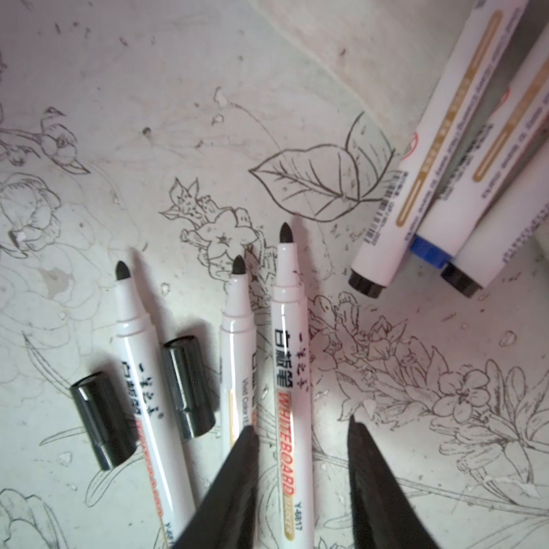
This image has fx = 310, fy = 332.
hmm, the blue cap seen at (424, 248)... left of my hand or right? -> right
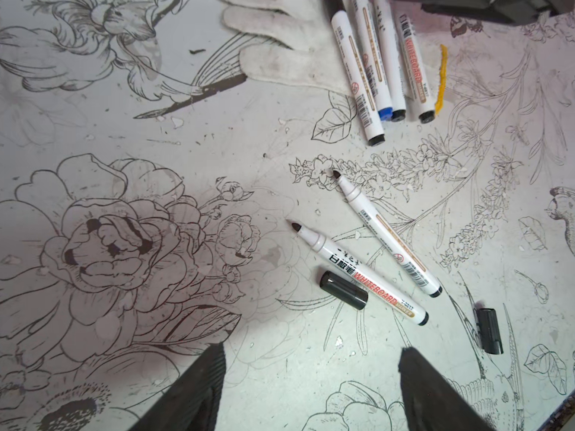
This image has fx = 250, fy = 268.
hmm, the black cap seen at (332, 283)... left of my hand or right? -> right
